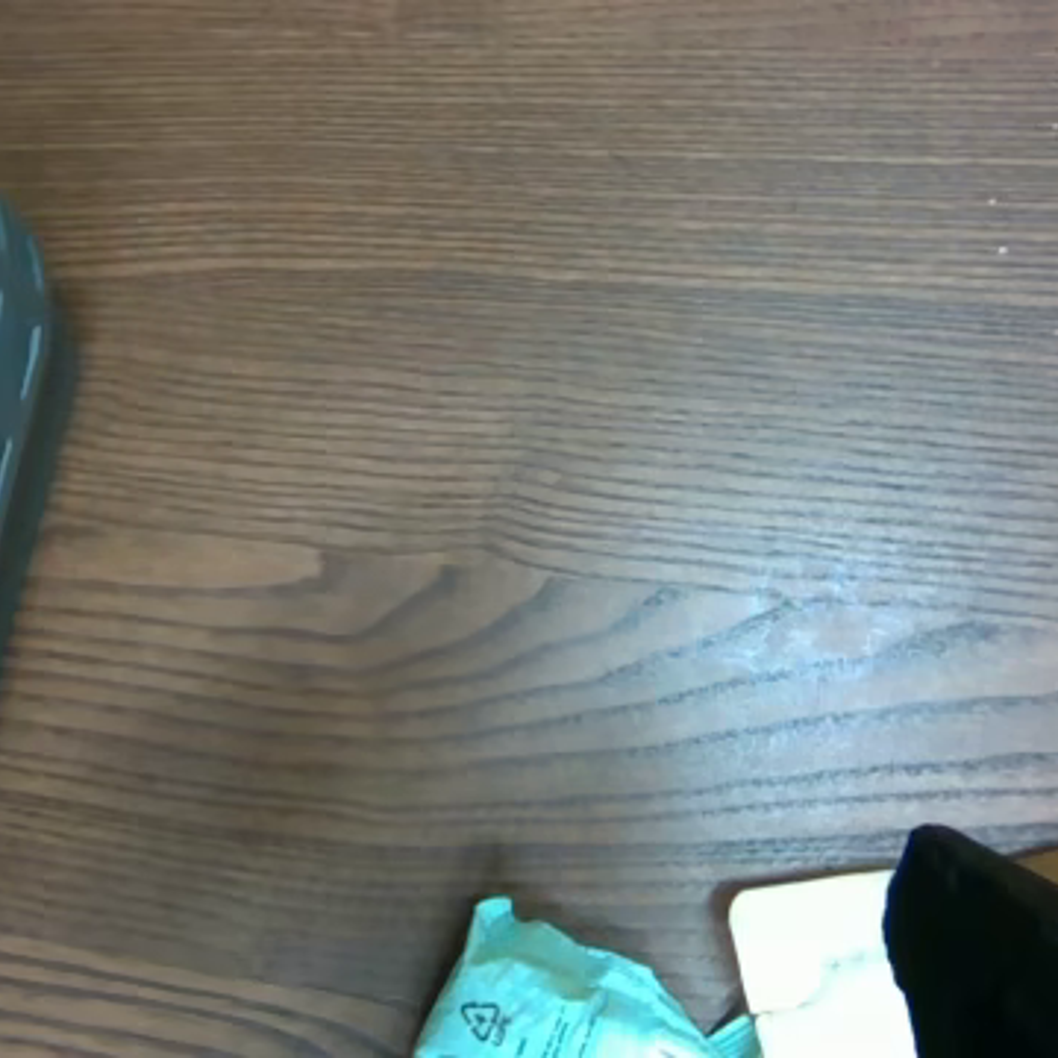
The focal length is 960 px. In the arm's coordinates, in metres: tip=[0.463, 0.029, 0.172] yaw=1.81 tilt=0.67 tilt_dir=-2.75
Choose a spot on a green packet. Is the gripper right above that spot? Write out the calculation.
Green packet: at (548, 997)
Spot straight below the gripper: (493, 777)
Offset right in the picture ≈ 0.014 m
Offset up in the picture ≈ -0.051 m
Picture right, in the arm's axes = (cos(yaw), sin(yaw)) = (cos(1.81), sin(1.81)) = (-0.237, 0.972)
Picture up, in the arm's axes = (-sin(yaw), cos(yaw)) = (-0.972, -0.237)
Move = offset right × picture right + offset up × picture up = 0.014 × (-0.237, 0.972) + (-0.051) × (-0.972, -0.237) = (0.046, 0.026) m
Goal = tip + move = (0.463, 0.029) + (0.046, 0.026) = (0.509, 0.055) m
Length of the move = √(0.046² + 0.026²) = 0.053 m
Lined up (within 0.02 m)? 0.053 ≥ 0.02, so no
